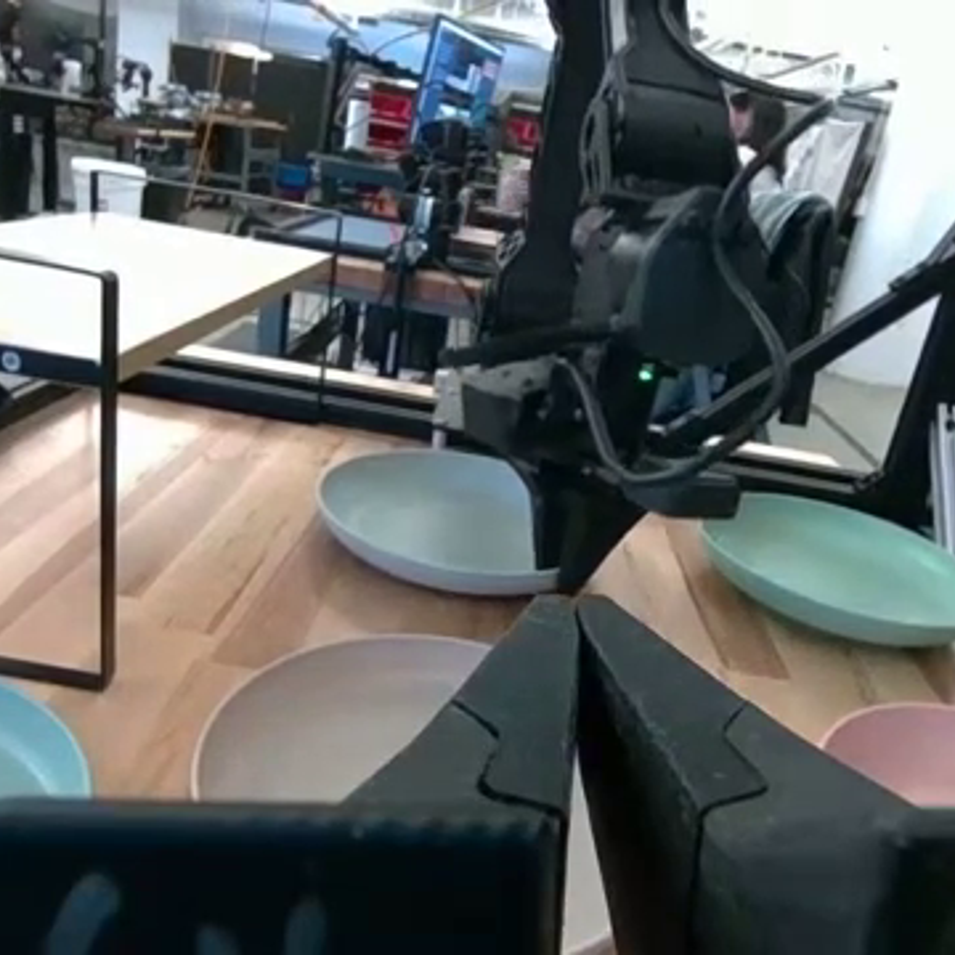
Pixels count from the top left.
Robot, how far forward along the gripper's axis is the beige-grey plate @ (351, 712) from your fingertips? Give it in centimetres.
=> 23.7 centimetres
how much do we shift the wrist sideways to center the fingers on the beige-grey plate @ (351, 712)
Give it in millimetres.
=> Left: 80 millimetres
